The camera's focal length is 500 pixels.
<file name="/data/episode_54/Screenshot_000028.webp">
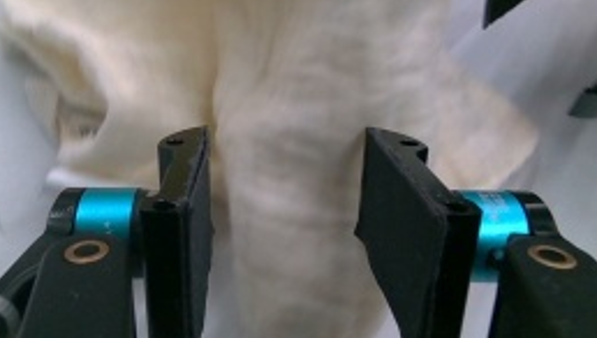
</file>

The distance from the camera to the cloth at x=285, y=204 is 4.5 in.
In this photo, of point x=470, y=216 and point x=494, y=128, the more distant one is point x=494, y=128.
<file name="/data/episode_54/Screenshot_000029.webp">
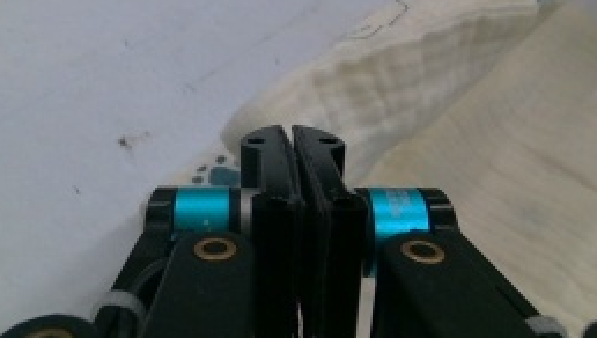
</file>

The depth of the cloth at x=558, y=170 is 9.6 in.
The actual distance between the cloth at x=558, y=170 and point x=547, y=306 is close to 2.9 in.
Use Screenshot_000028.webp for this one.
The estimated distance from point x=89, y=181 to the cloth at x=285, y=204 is 2.0 in.
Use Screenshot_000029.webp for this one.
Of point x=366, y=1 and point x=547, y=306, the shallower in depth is point x=547, y=306.
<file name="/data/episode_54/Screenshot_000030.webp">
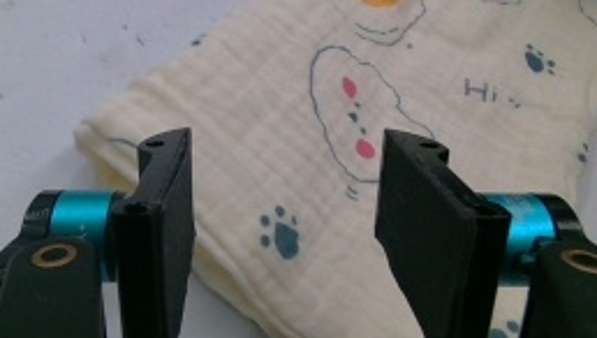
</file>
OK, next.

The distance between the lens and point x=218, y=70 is 6.3 in.
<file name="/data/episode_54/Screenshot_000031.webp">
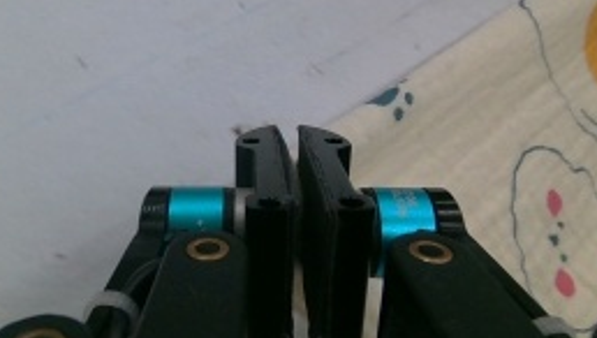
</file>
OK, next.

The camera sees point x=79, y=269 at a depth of 5.0 in.
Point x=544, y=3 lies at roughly 8.2 in from the camera.
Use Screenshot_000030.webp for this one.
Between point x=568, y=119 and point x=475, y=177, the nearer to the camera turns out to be point x=475, y=177.
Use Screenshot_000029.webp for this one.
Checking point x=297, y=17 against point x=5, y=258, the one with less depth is point x=5, y=258.
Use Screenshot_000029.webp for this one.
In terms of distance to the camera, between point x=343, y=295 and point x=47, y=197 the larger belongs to point x=47, y=197.
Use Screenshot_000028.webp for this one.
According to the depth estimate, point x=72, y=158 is 4.8 in from the camera.
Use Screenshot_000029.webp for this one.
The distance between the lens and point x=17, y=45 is 8.0 in.
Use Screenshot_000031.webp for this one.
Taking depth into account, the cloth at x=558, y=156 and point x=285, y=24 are 4.3 in apart.
